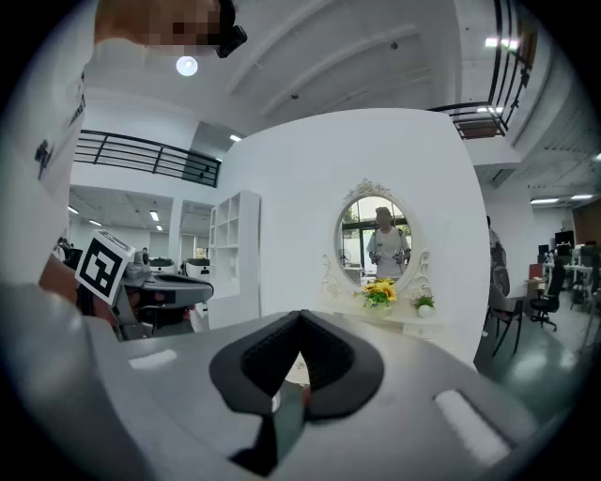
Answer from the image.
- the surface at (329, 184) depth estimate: 40.1 inches
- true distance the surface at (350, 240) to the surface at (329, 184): 18.1 inches
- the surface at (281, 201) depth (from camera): 55.6 inches
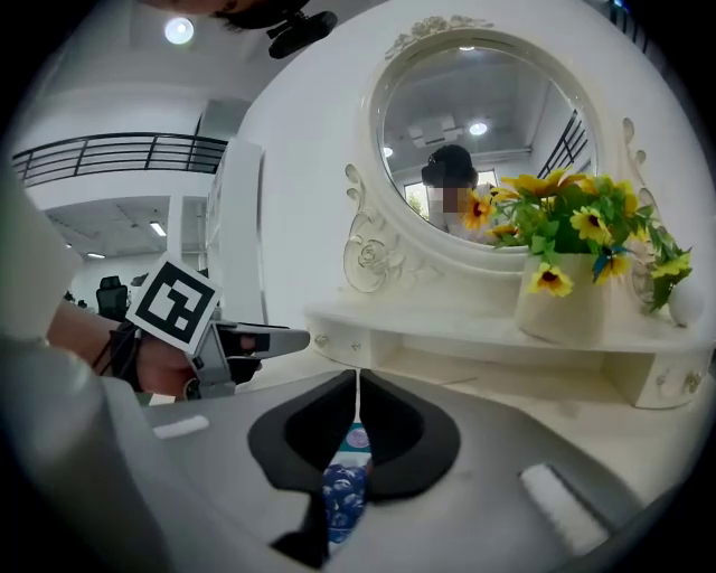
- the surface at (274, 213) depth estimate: 33.5 inches
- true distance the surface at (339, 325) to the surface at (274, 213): 34.4 inches
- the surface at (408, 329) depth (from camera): 7.6 inches
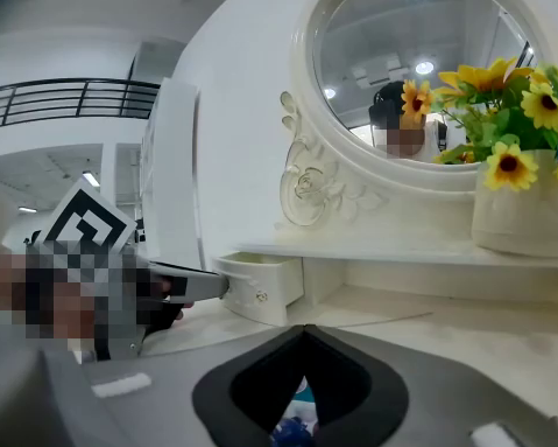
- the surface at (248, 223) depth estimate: 26.7 inches
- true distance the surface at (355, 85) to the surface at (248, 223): 21.6 inches
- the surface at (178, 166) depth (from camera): 41.6 inches
